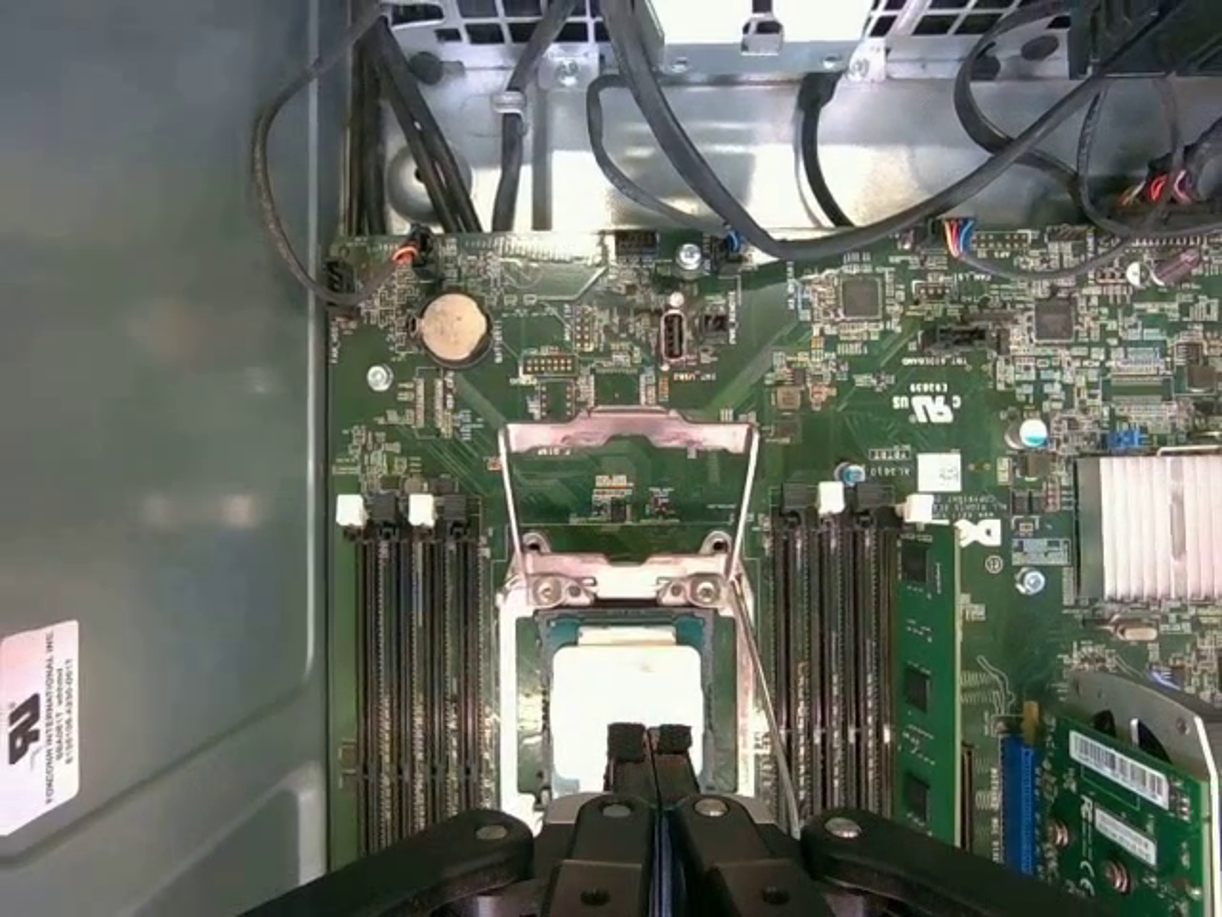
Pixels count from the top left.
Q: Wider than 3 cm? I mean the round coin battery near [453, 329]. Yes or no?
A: No
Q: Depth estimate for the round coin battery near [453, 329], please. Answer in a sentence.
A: From the lens, the round coin battery near [453, 329] is about 22.4 cm away.
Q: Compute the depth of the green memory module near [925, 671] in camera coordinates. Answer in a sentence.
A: The photo places the green memory module near [925, 671] at a depth of 20.2 cm.
